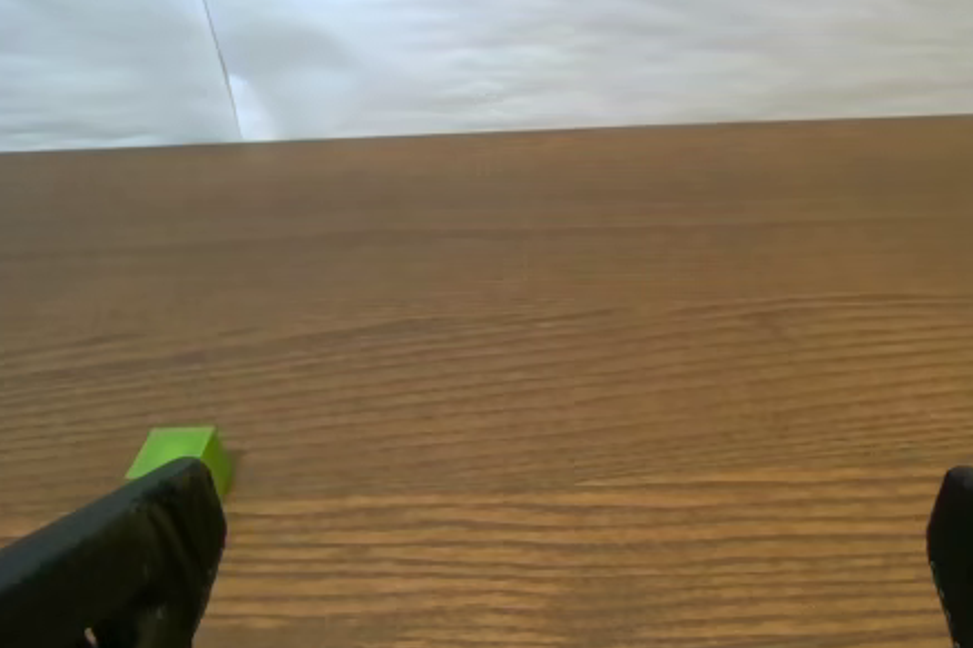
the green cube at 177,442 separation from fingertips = 10.5 in
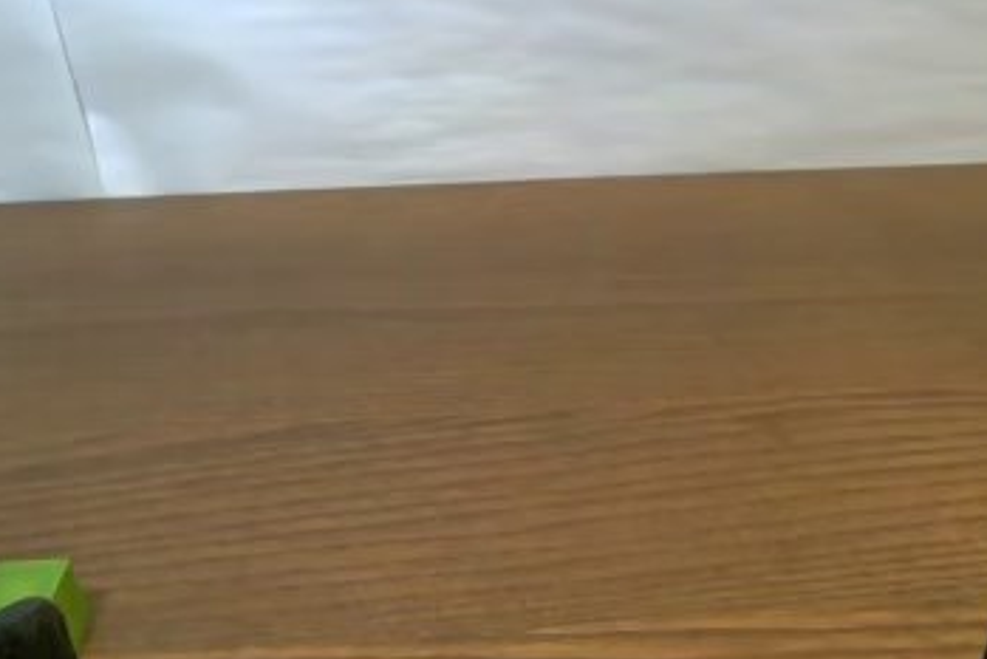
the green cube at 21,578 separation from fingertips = 10.5 in
